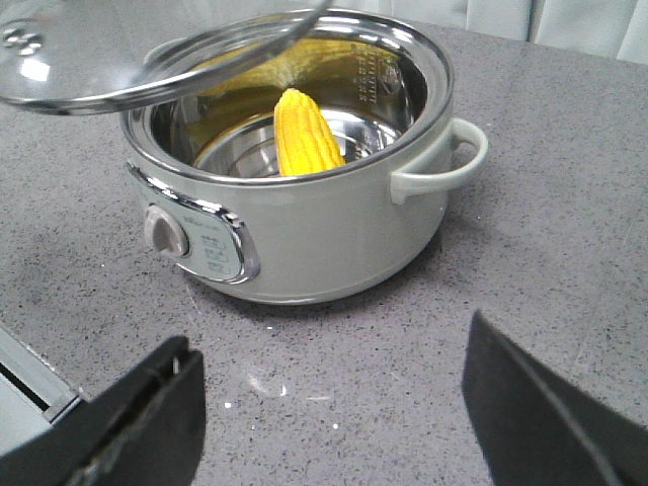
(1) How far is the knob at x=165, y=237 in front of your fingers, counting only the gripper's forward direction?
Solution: 21.0 centimetres.
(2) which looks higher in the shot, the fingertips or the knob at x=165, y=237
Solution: The knob at x=165, y=237.
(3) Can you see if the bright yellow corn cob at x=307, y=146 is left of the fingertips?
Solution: Yes.
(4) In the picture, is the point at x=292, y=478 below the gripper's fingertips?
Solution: Yes.
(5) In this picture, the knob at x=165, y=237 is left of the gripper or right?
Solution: Left.
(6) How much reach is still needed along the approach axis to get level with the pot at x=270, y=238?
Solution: 19.0 centimetres.
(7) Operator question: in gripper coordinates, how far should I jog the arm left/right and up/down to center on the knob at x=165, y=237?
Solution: Left 10.7 centimetres, down 4.9 centimetres.
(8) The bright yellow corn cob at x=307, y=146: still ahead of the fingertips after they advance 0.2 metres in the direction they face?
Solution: Yes.
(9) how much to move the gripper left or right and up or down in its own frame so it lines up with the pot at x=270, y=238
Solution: Left 3.6 centimetres, down 4.2 centimetres.
